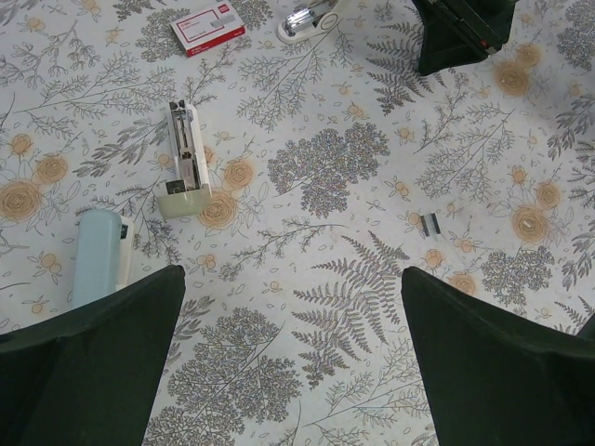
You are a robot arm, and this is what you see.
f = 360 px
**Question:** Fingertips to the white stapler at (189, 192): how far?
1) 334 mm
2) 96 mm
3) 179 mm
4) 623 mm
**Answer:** 3)

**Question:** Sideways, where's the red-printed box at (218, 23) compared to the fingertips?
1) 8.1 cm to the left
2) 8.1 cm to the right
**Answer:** 1)

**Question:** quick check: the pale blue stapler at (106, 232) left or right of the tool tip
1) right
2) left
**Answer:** 2)

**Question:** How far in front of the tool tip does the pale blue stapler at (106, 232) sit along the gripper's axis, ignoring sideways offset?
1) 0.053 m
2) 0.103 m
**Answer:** 2)

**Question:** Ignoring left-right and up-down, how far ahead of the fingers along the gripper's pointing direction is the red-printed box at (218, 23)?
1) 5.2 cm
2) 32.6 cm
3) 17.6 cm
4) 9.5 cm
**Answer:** 2)

